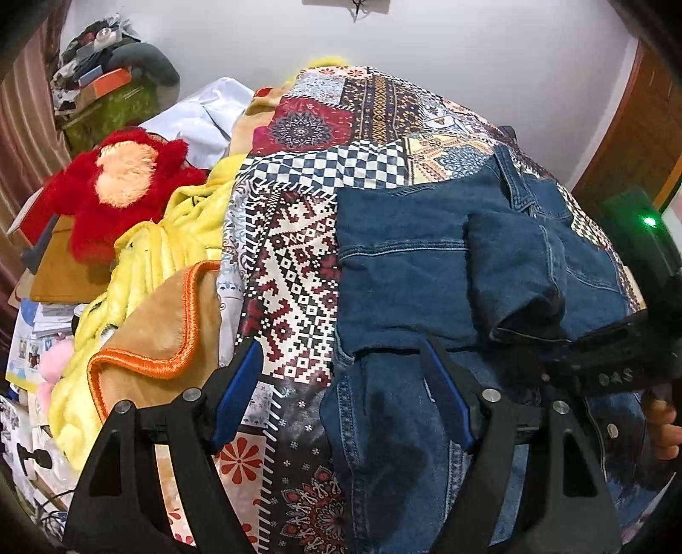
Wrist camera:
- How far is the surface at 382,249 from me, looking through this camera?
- 266 millimetres, roughly.
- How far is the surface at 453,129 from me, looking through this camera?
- 519 millimetres, roughly.
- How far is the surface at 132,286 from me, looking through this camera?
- 164 millimetres, roughly.
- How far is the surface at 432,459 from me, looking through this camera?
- 140 millimetres, roughly.
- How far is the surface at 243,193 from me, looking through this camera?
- 279 millimetres, roughly.
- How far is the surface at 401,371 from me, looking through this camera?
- 194 millimetres, roughly.
